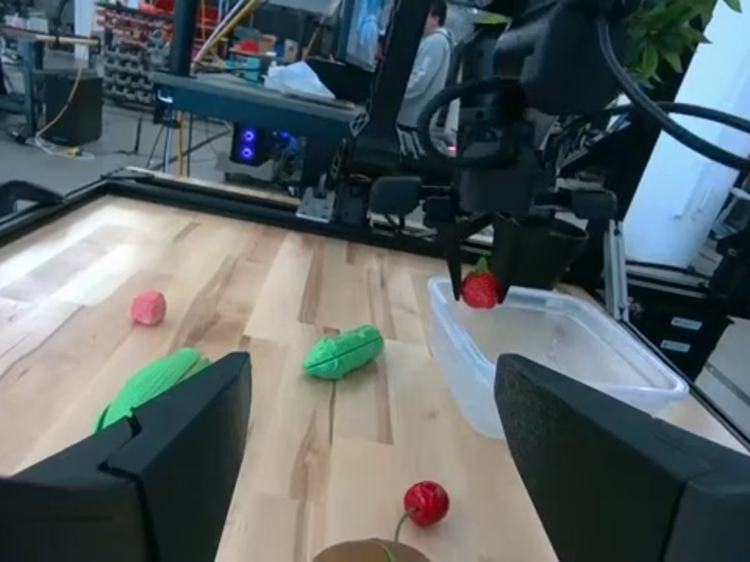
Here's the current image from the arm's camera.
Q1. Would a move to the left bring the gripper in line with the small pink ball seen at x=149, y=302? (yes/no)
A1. Yes.

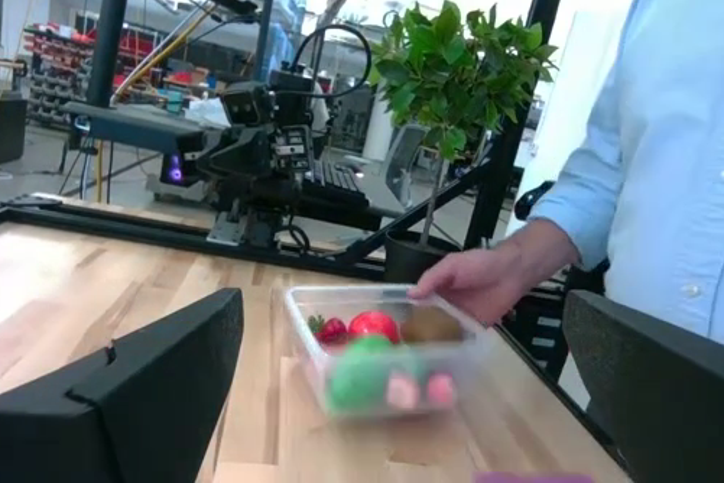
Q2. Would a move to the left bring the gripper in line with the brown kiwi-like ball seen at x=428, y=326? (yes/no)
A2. No.

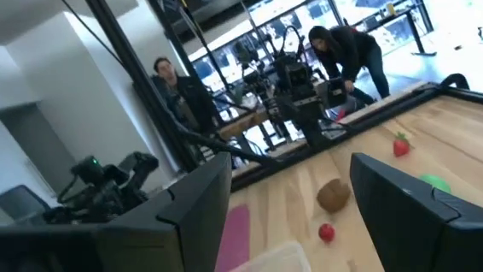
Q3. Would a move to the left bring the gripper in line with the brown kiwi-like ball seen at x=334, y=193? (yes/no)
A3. No.

